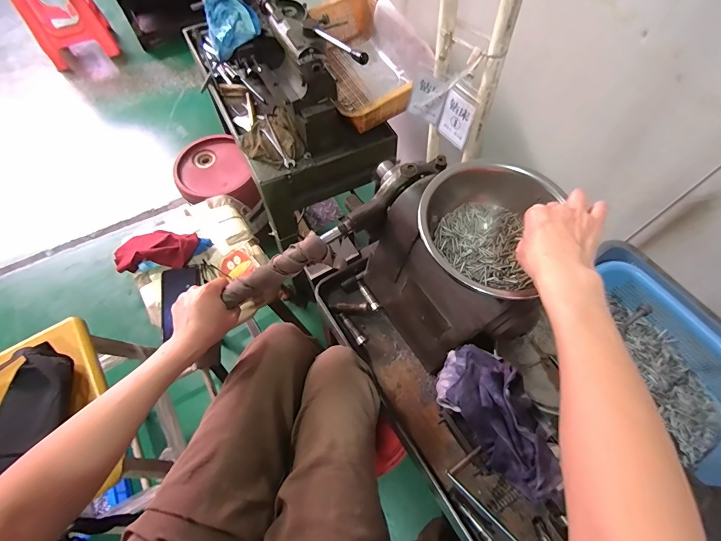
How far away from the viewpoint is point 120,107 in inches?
82.09

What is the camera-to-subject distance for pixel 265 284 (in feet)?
1.632

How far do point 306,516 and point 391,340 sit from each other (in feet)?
1.078

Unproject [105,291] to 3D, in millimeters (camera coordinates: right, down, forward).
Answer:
(-1075, 87, 1496)

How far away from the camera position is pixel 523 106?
0.793 metres

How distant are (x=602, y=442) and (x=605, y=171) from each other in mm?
671

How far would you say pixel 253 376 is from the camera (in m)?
0.502

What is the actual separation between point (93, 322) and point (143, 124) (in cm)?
126.6

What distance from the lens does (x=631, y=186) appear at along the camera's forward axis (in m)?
0.694

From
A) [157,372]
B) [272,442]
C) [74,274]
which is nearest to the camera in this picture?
[157,372]

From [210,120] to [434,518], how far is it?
6.909ft

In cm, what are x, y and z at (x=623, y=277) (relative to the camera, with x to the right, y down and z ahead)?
(47.2, 1.2, 63.6)

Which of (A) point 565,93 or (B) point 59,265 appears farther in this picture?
(B) point 59,265

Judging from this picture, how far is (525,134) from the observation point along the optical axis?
32.37 inches

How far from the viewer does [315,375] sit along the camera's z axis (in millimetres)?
532

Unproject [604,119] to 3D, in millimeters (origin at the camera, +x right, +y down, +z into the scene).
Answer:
(463, -287, 674)

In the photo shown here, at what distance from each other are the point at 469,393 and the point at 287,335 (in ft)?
0.915

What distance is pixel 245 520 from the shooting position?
430mm

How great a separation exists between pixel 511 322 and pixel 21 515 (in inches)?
19.74

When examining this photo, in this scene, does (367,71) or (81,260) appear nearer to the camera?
(367,71)

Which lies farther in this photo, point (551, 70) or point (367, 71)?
point (367, 71)

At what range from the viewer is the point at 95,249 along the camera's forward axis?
5.271 feet

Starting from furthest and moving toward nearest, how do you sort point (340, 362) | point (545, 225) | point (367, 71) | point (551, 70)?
point (367, 71)
point (551, 70)
point (340, 362)
point (545, 225)
